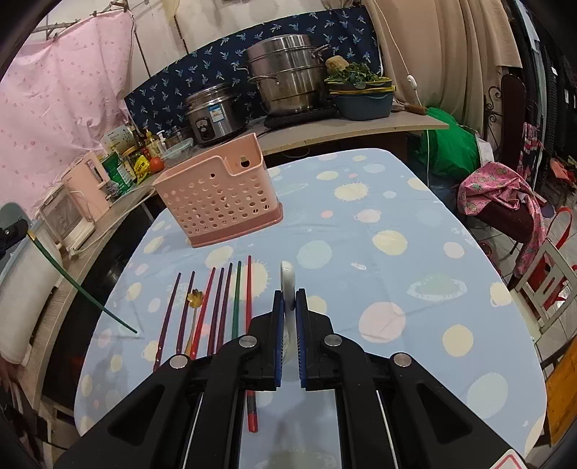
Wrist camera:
measured depth of the small gold spoon at (194, 299) ... 28.8 centimeters.
measured depth of the white ceramic spoon at (287, 285) ... 12.1 centimeters.
measured depth of the light blue spotted cloth at (396, 252) ... 26.1 centimeters.
measured depth of pixel (382, 147) ... 66.4 centimeters.
measured depth of pixel (345, 327) ... 21.1 centimeters.
measured depth of pixel (252, 75) ... 67.8 centimeters.
farther one between pixel (387, 361) and pixel (214, 77) ... Pixel (214, 77).
